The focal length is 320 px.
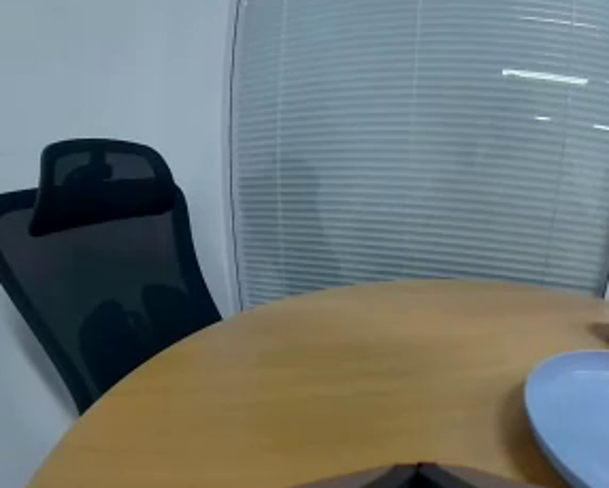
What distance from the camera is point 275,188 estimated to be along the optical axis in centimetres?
95.0

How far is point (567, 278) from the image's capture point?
1.932 feet

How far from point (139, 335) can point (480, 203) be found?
32.32 inches

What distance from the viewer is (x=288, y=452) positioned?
0.213 metres

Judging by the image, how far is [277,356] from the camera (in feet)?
1.199

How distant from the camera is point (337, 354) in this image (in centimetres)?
35.8

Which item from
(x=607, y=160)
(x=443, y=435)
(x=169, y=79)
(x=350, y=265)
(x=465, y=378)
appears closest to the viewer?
(x=443, y=435)

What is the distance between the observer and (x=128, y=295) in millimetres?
708

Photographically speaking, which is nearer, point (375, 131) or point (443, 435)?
point (443, 435)

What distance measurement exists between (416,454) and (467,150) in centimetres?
69.0

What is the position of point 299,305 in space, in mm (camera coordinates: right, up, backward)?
(-11, -101, -535)

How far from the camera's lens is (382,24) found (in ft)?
2.456

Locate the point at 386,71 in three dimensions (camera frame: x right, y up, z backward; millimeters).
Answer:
(177, 431, -758)

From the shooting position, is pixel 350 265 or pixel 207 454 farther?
pixel 350 265

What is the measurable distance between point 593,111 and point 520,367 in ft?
2.129

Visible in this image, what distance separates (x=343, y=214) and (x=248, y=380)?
602mm

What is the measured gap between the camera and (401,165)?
0.768 meters

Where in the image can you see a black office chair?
(99,271)
